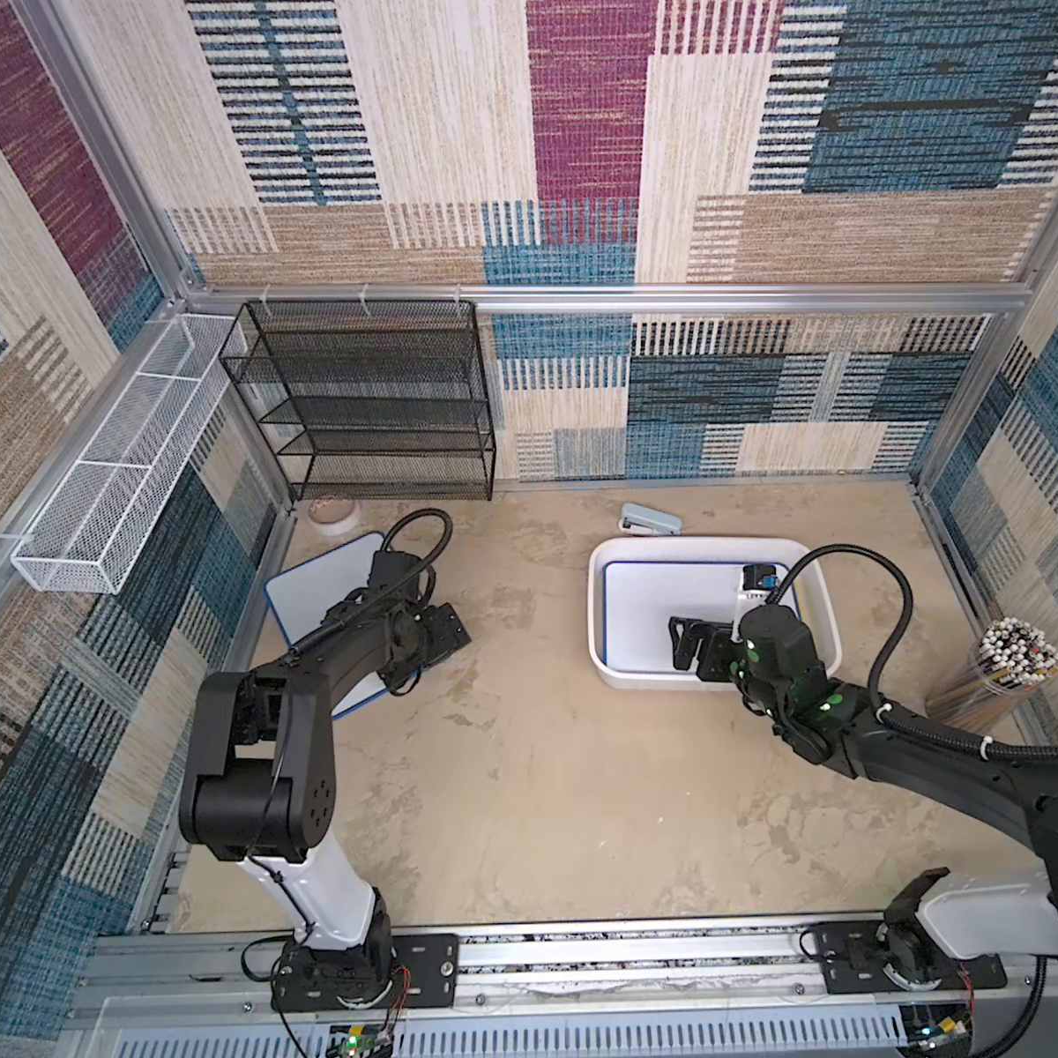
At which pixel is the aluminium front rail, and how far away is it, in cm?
(591, 973), 75.8 cm
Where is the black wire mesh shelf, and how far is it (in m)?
(355, 399), 1.118 m
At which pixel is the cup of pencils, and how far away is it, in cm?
(1009, 658), 78.9 cm
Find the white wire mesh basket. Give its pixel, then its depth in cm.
(88, 533), 71.6 cm
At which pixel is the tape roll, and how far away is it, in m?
(327, 514), 1.192 m
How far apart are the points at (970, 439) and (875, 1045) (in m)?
0.90
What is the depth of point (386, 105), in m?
0.78
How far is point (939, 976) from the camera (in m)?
0.69
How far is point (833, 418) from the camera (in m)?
1.18
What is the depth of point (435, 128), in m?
0.80
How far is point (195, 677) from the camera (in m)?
0.98
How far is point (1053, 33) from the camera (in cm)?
74.3
